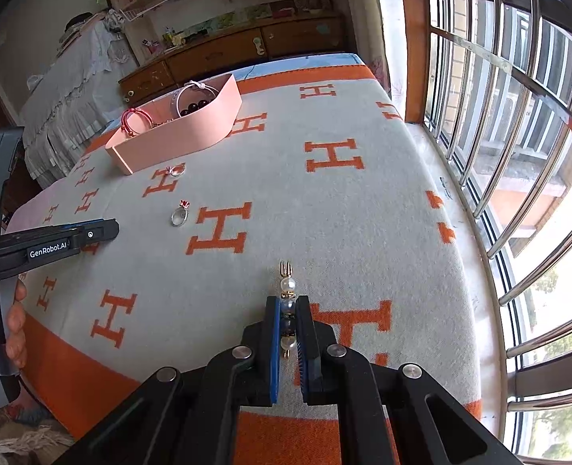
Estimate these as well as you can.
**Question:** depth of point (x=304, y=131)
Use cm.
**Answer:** 23 cm

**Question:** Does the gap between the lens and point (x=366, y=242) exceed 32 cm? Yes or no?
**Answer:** no

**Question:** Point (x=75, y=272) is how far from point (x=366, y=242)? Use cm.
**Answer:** 29 cm

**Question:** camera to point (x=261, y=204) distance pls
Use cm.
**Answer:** 18 cm

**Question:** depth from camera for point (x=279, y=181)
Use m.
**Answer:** 0.19 m

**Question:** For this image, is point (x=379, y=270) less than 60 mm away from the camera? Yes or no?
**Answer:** no

